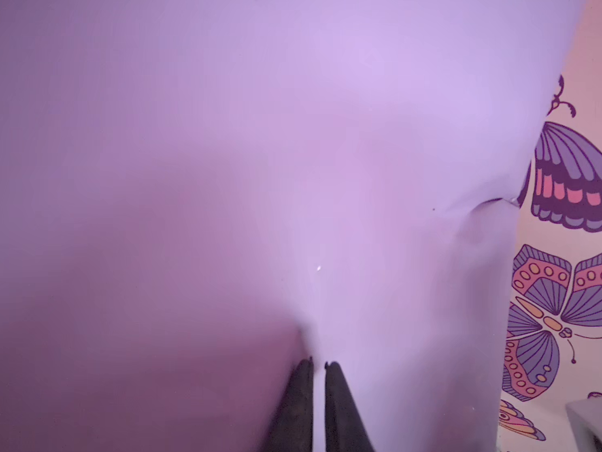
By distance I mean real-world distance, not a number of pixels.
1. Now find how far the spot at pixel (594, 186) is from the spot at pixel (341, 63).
41.6 cm
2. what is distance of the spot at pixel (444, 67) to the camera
10.4 cm
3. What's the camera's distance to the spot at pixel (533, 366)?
41.5 cm
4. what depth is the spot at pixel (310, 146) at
8.0 cm
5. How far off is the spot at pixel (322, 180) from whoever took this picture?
8.7 cm
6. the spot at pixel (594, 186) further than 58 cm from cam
no
